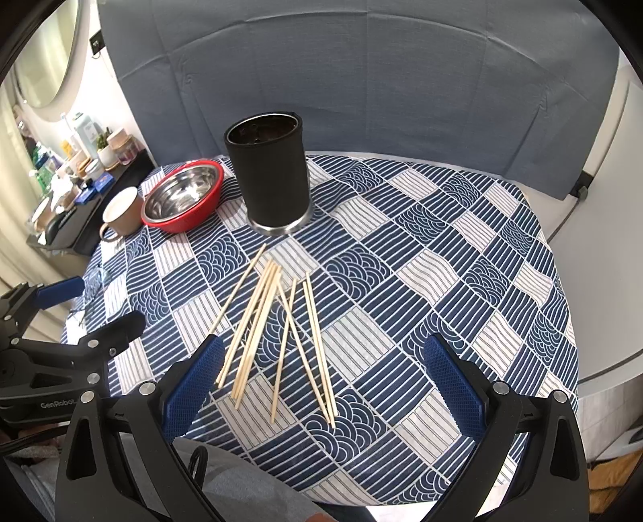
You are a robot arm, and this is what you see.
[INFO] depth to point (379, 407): 24.8 cm.
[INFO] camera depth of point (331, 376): 27.4 cm.
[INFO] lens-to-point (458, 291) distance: 32.0 cm.
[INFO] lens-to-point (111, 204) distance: 39.0 cm.
